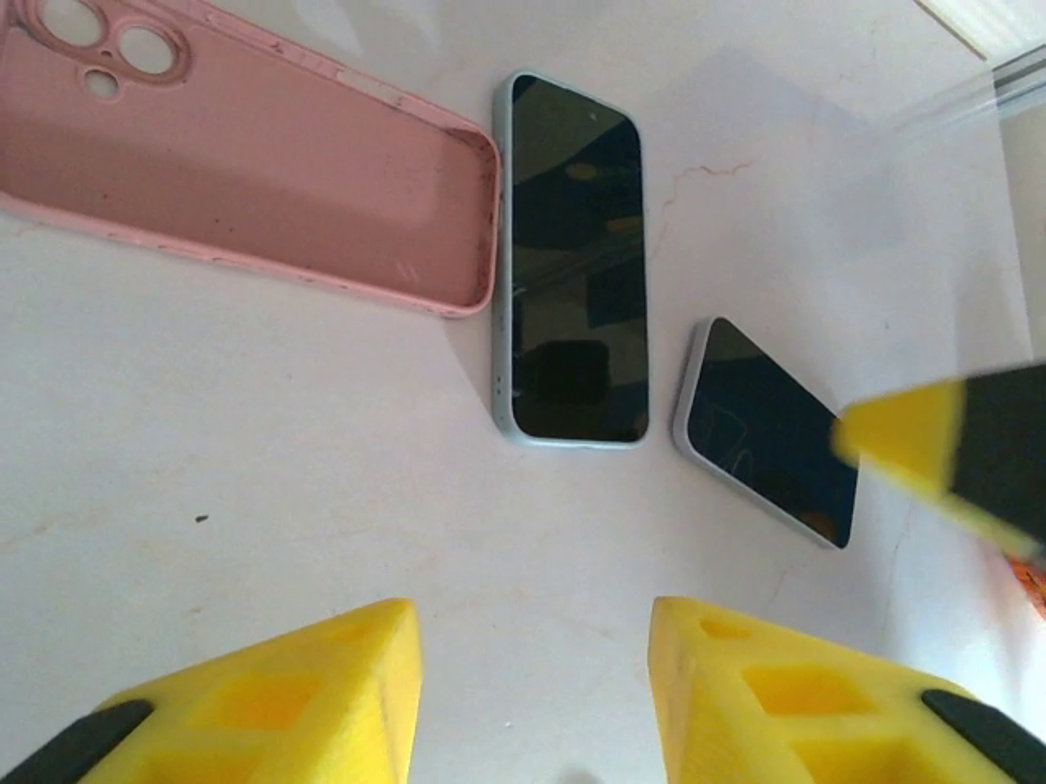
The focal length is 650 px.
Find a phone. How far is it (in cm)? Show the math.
Position in the image: (572, 360)
Endpoints: (570, 89), (570, 445)
Size in the image = 445 - 89 = 356 px
Physical size ~ 14.8 cm
Depth = focal length * physical size / size in the image = 650 * 14.8 / 356 = 27.0 cm
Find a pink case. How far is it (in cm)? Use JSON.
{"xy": [259, 155], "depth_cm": 20.0}
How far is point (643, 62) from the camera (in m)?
0.32
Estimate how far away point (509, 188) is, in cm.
24.3
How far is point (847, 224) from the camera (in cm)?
41.3
